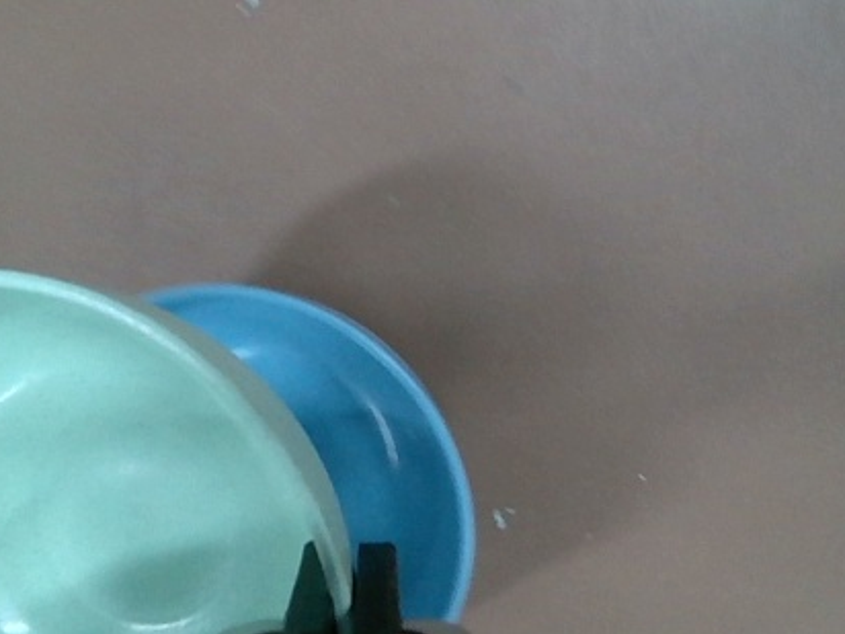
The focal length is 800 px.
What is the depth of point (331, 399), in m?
0.228
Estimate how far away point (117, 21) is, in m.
0.251
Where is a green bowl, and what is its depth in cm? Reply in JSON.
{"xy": [15, 479], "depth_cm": 17.1}
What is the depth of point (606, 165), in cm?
23.8
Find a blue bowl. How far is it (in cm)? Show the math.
Location: (384, 442)
Opposite edges: (239, 286), (470, 568)
Apparent span = √((470 − 239)² + (568 − 286)²) = 365 px
Physical span ≈ 9.8 cm
Distance from the camera = focal length × physical span ÷ apparent span = 800 × 9.8 ÷ 365 = 21.5 cm
